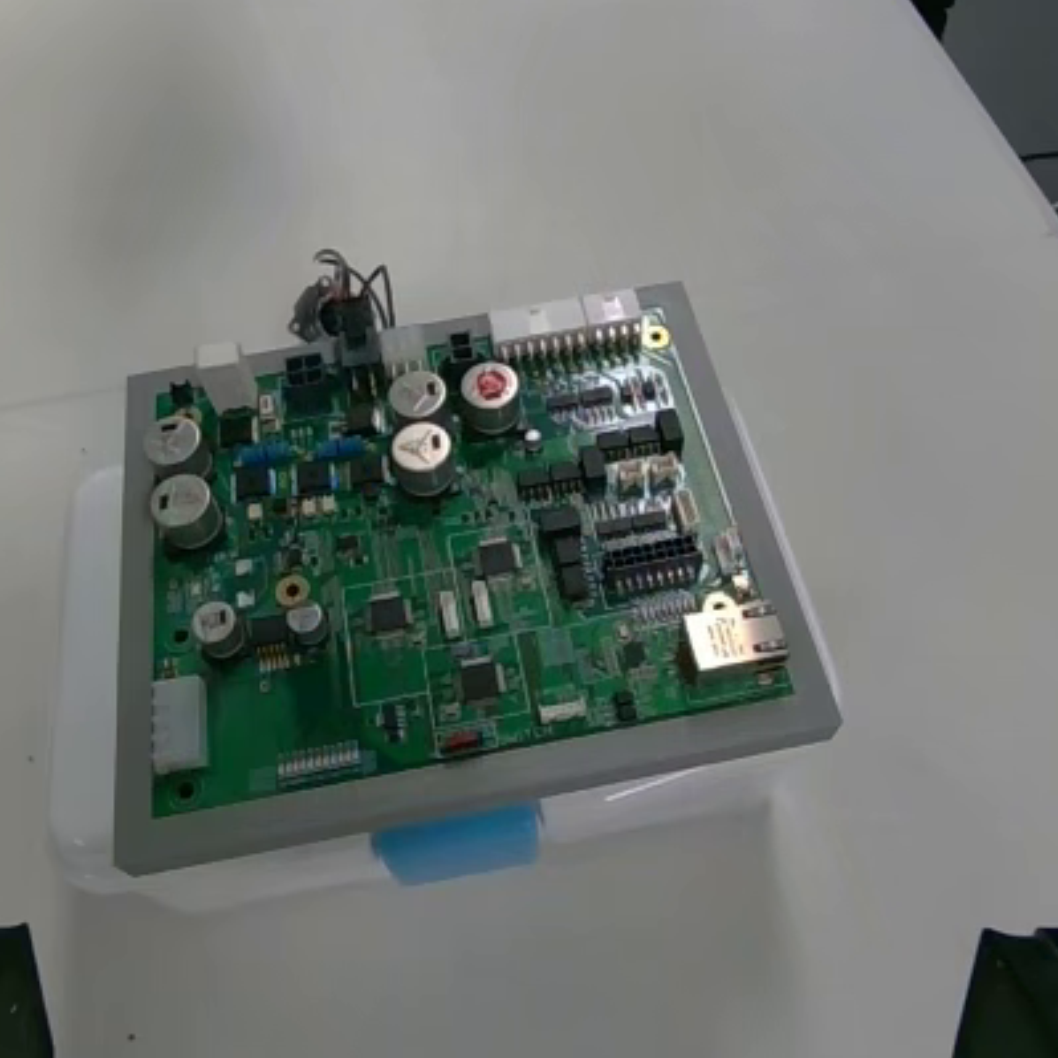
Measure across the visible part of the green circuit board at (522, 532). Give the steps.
True span ≈ 16.8 cm
Endpoints: (156, 600), (724, 495)
Span in pixels = √((724 − 156)² + (600 − 495)²) = 578 px
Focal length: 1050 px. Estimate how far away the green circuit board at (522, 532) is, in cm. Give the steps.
Distance from the camera = focal length × true span / span in pixels = 1050 × 16.8 / 578 = 30.5 cm
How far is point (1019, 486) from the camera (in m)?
0.47
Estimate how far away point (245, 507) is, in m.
0.32
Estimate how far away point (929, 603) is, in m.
0.44
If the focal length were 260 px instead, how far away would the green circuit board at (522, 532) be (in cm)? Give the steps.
Distance from the camera = focal length × true span / span in pixels = 260 × 16.8 / 578 = 7.6 cm
